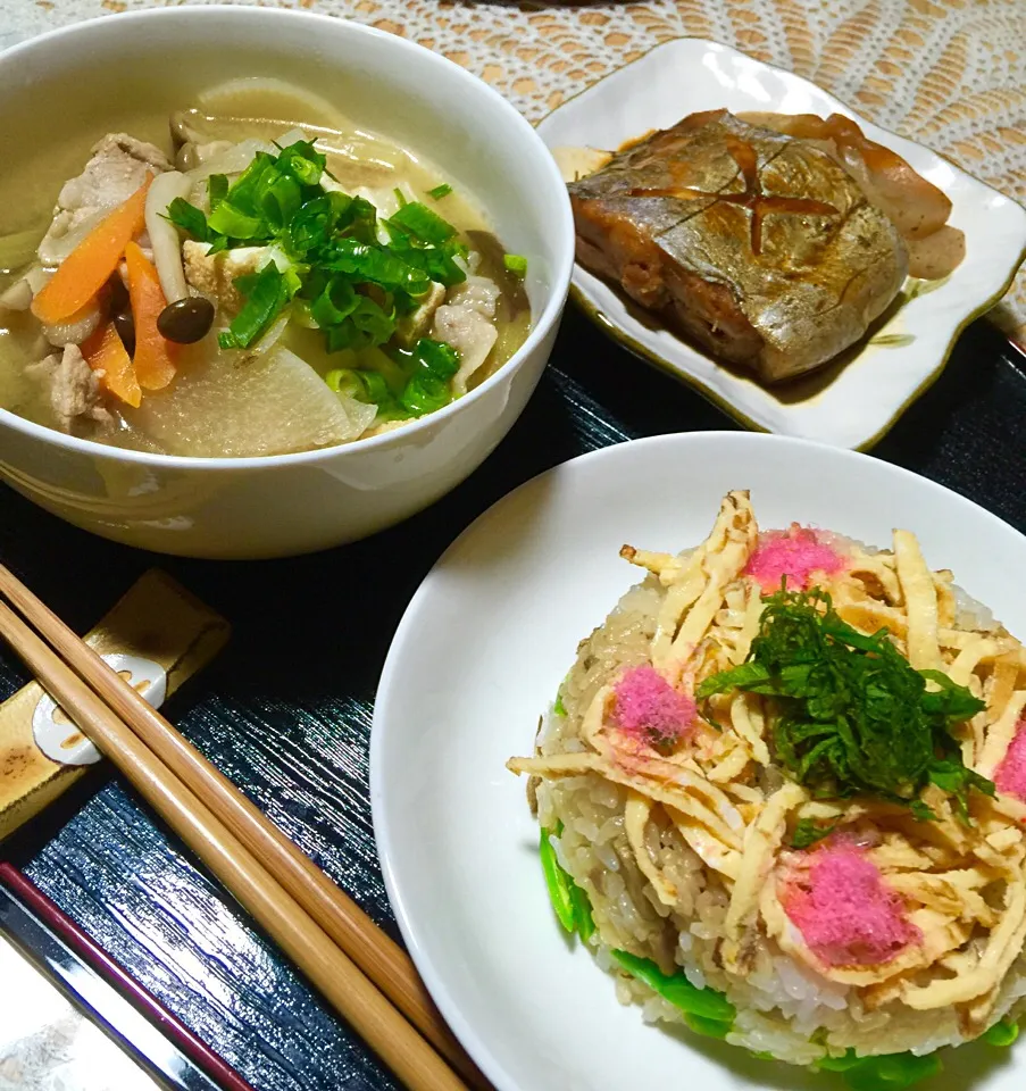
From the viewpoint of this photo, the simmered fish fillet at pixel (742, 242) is 0.43 metres away.
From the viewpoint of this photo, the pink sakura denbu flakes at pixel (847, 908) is 0.29 metres away.
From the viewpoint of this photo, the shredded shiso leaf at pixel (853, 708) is 0.30 metres away.
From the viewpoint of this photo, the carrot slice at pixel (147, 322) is 0.32 metres away.
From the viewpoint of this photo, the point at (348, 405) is 0.32 metres away.
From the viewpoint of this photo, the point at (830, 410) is 0.42 metres away.
